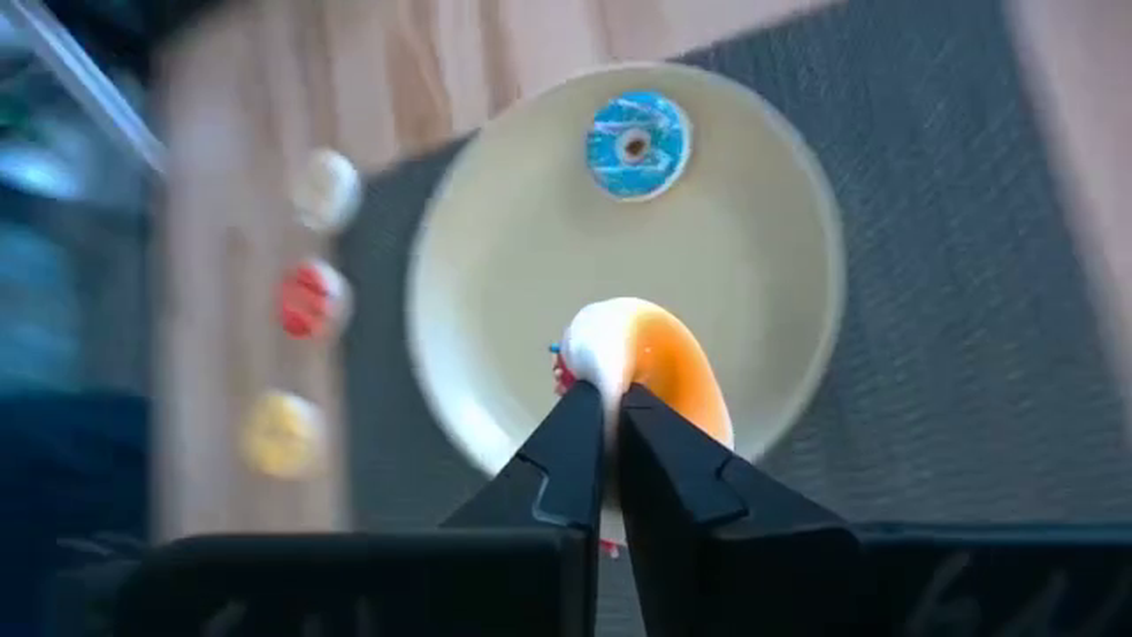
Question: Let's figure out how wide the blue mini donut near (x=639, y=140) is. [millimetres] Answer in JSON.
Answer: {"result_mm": 47}

